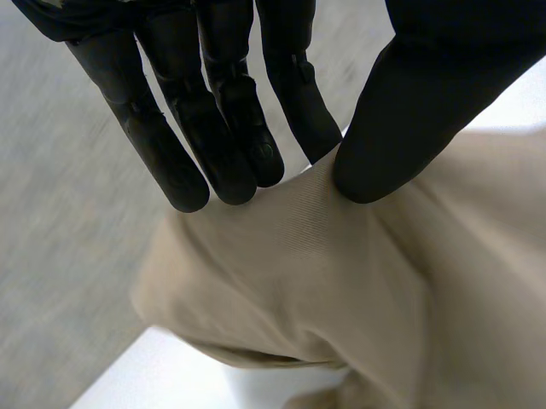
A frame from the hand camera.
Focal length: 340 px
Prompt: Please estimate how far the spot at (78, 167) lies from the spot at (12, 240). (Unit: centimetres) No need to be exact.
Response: 13 cm

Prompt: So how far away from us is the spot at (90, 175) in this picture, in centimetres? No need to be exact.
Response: 46 cm

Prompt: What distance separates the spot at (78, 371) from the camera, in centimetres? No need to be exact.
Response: 52 cm

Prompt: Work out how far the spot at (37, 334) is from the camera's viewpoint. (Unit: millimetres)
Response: 485 mm

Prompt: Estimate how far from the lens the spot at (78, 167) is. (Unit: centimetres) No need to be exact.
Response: 46 cm

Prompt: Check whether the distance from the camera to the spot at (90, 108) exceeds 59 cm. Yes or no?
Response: No

